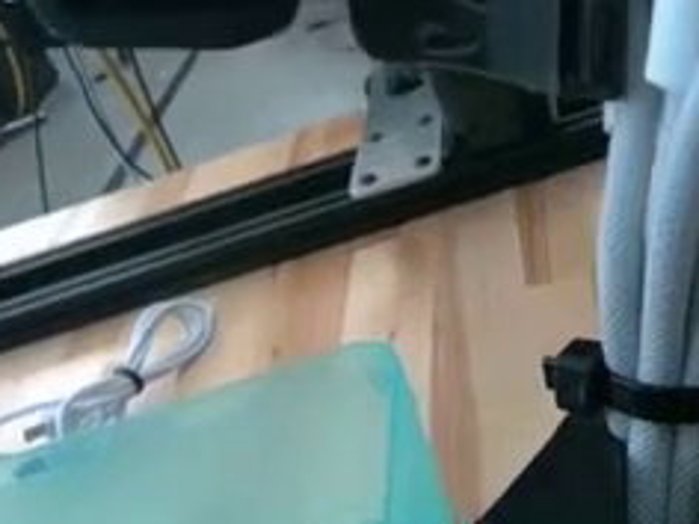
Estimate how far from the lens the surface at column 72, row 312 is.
About 0.57 m

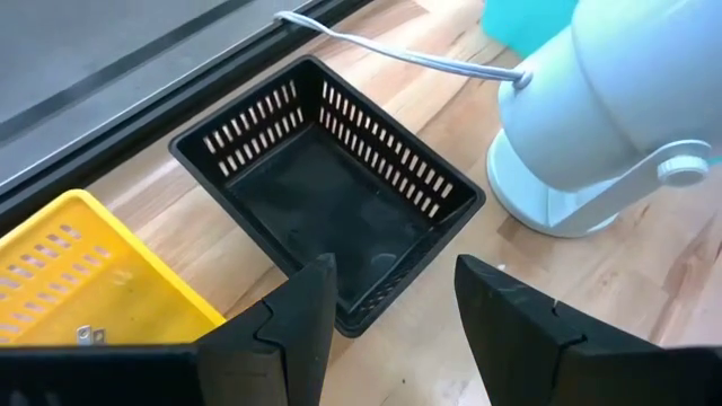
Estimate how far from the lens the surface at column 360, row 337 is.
About 0.22 m

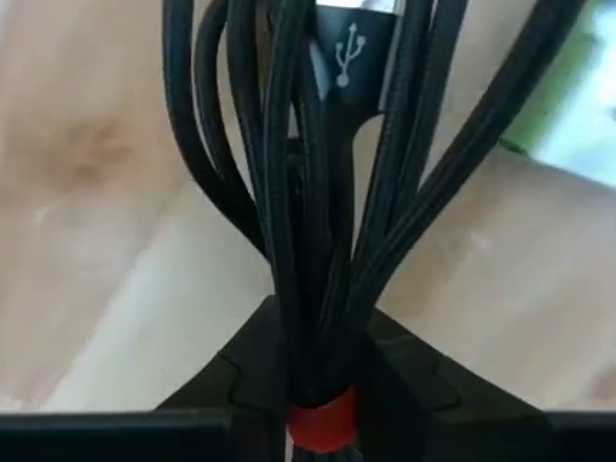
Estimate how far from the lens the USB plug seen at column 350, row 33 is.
About 0.07 m

